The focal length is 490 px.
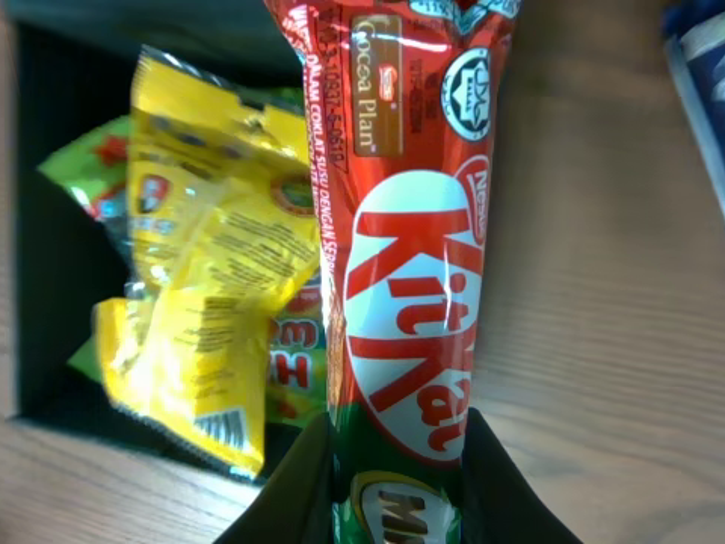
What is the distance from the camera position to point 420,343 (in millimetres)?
62

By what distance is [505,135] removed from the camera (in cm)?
23.6

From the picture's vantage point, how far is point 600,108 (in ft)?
0.73

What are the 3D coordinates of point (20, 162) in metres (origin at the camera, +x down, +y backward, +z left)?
(-0.046, -0.213, 0.144)

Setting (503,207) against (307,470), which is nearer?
(307,470)

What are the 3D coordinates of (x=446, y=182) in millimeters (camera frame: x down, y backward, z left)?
(-11, -58, -10)

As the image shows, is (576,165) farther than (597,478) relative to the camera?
No

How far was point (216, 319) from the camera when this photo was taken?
0.641 ft

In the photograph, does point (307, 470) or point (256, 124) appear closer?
point (307, 470)

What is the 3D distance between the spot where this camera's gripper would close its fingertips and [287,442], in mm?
158

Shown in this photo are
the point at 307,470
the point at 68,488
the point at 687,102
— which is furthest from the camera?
the point at 68,488

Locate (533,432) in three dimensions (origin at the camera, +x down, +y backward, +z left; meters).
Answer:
(0.086, -0.257, -0.092)

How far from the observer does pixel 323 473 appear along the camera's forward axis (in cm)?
7.2

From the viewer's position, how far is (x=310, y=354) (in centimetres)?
26.1

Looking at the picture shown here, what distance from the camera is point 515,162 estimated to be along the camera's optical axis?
237 millimetres

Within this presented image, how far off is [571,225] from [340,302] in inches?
7.98

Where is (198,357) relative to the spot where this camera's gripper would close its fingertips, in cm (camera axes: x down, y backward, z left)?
(-0.1, -9.9, 6.8)

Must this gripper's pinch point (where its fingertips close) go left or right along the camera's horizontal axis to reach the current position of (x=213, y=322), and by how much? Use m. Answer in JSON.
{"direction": "left", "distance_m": 0.063}

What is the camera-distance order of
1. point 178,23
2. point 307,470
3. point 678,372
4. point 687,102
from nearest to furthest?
point 307,470 → point 178,23 → point 687,102 → point 678,372

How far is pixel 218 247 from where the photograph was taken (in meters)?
0.19

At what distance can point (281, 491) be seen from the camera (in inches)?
2.66

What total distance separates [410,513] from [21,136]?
0.23 m

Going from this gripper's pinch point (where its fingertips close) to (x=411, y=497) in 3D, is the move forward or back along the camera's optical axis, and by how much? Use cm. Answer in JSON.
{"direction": "back", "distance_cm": 2.7}

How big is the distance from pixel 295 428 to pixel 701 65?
247mm

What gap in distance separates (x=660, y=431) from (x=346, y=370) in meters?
0.24

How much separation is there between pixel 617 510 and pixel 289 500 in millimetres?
257

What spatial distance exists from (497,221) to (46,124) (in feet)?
0.69
